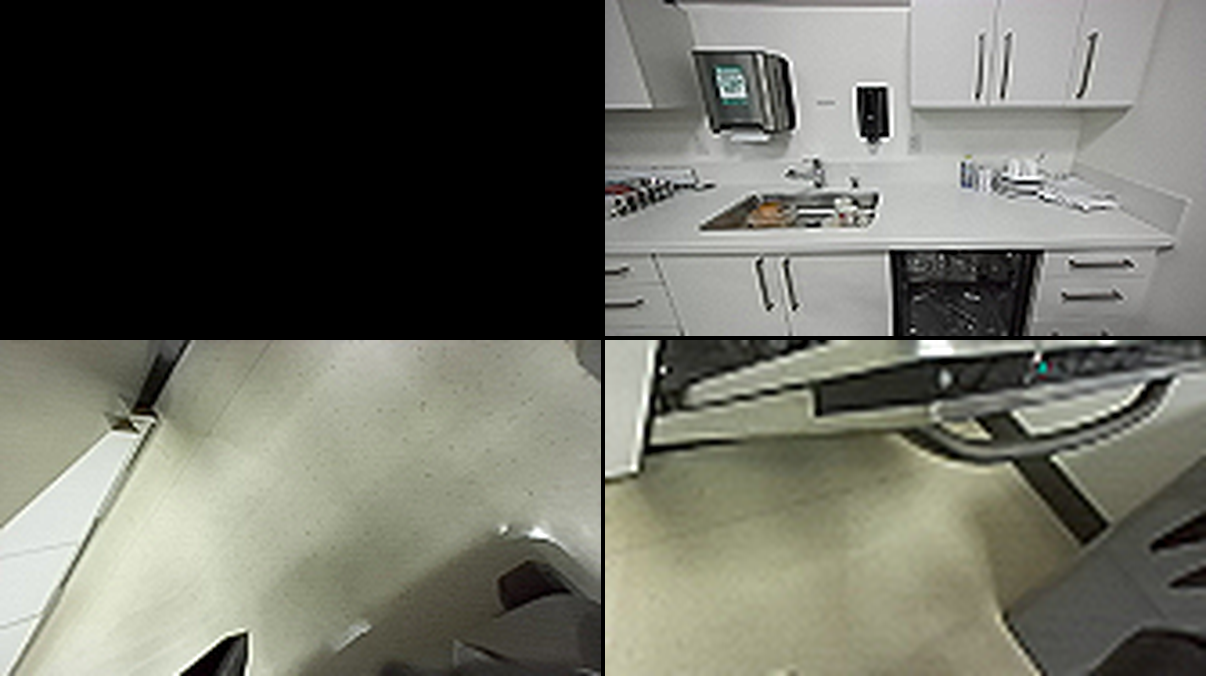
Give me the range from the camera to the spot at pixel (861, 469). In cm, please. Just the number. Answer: 131.7
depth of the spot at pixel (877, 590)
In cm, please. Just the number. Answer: 111.5
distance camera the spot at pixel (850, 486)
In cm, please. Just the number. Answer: 126.1
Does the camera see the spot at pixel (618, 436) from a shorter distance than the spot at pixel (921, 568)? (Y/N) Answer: Y
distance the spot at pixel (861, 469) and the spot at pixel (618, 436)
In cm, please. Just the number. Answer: 63.4
